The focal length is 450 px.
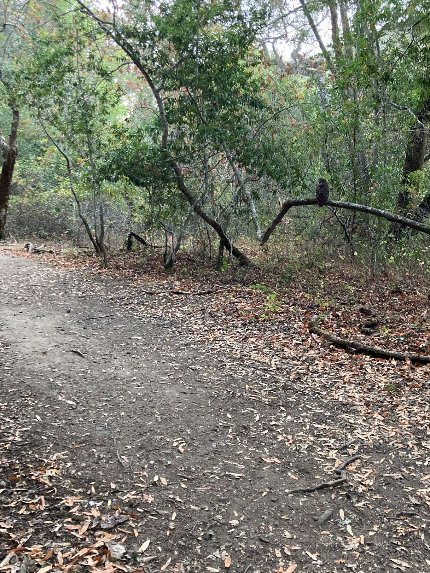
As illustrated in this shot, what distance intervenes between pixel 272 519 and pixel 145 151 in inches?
305

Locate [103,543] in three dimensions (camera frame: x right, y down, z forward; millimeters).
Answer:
(-624, 1438, 2601)

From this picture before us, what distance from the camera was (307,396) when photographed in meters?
4.37

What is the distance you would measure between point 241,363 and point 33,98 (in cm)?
741

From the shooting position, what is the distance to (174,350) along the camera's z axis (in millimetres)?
5608

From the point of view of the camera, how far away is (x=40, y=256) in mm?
12171

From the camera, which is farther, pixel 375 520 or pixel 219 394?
pixel 219 394

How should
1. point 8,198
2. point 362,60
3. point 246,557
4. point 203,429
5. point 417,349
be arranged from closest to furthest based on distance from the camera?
point 246,557 < point 203,429 < point 417,349 < point 362,60 < point 8,198

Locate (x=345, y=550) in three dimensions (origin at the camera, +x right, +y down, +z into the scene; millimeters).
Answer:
(745, 1502, 2595)

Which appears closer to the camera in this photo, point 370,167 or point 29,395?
point 29,395

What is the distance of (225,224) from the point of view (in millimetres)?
9807

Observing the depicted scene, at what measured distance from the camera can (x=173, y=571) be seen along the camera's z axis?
8.07ft

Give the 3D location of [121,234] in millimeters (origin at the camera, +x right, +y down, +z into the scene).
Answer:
(-2934, -1639, 14186)

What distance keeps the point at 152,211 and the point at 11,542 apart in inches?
330

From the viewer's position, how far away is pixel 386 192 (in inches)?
323

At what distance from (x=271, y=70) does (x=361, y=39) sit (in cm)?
528

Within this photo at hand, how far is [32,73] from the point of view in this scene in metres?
8.58

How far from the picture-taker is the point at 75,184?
11831mm

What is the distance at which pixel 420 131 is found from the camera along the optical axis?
855 centimetres

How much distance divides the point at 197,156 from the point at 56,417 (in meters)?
6.69

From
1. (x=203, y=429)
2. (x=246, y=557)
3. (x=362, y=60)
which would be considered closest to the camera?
(x=246, y=557)

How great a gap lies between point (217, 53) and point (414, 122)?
12.8ft

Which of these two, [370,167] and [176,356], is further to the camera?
[370,167]
